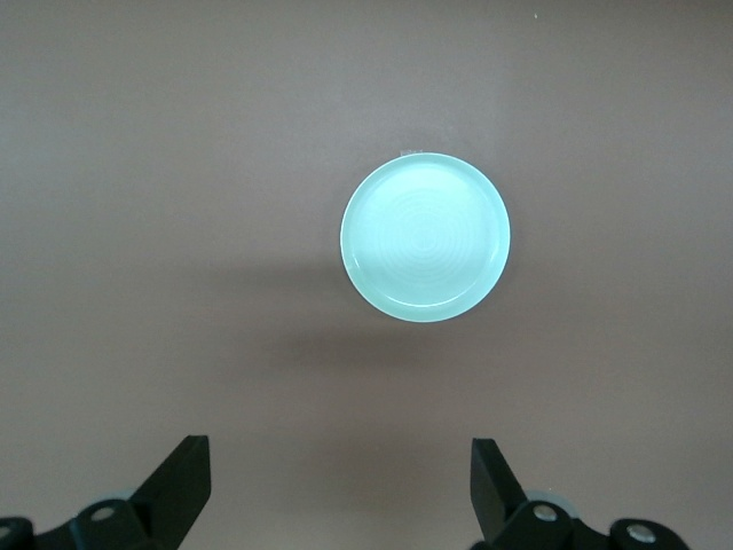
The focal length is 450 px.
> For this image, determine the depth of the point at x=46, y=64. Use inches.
around 18.0 in
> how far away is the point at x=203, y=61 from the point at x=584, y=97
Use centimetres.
around 40.3 cm
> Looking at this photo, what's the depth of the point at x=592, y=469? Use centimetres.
around 55.2 cm
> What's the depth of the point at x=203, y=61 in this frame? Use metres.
around 0.458 m
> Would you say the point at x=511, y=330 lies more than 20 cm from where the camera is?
yes
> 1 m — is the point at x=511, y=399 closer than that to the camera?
yes
